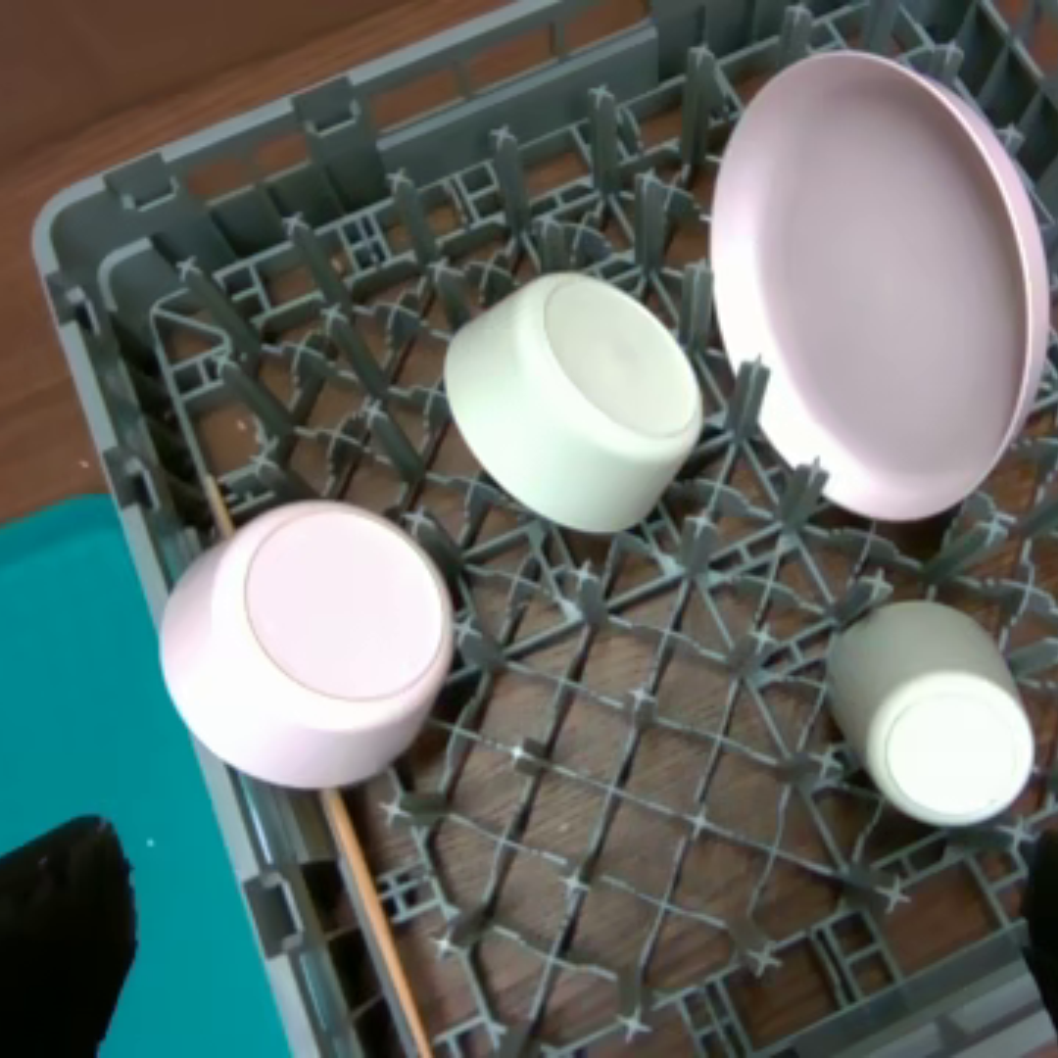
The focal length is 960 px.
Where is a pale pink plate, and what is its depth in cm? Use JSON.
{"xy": [877, 251], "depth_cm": 38.1}
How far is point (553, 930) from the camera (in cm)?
42.8
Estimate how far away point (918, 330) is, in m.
0.374
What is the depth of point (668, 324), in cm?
50.6
